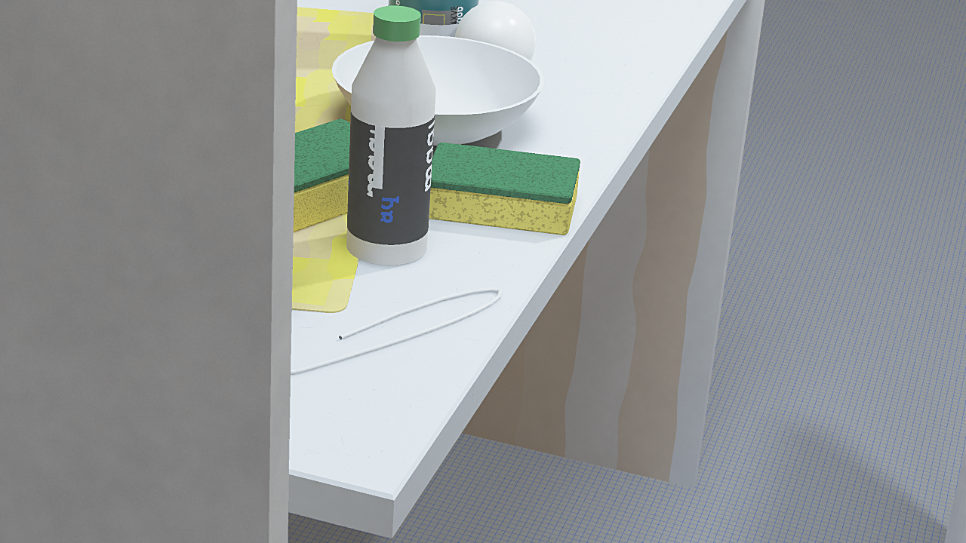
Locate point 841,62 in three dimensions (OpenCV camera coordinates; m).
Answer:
(0.670, -0.390, 3.414)

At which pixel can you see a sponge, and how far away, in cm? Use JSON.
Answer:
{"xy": [503, 188], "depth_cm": 125.7}

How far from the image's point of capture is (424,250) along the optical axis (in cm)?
122.3

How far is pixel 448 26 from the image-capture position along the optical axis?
1.51m

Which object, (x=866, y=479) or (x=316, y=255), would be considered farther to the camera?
(x=866, y=479)

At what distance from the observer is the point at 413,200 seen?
1193 mm

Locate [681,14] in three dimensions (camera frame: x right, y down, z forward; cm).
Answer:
(18.3, -23.7, 169.0)

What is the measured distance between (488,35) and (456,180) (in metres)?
0.24

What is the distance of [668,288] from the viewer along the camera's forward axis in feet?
6.66

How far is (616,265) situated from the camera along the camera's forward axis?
203.9 centimetres

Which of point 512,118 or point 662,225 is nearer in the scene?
point 512,118

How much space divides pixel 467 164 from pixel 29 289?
56.8cm

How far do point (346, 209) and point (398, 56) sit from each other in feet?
0.51

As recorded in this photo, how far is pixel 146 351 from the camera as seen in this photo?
2.454ft

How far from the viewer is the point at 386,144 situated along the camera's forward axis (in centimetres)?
116.8

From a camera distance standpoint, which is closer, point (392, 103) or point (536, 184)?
point (392, 103)

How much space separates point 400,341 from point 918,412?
1.35m

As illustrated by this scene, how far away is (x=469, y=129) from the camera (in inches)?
52.97
